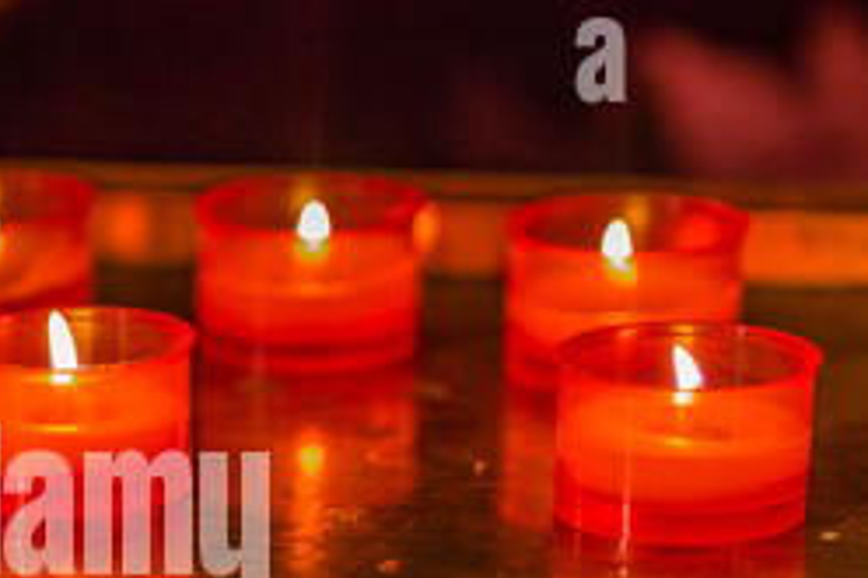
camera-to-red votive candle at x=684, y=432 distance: 860 mm.
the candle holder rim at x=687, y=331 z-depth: 906 mm.
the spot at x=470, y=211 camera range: 1067 mm.
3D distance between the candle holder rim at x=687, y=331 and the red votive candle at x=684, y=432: 52 mm.
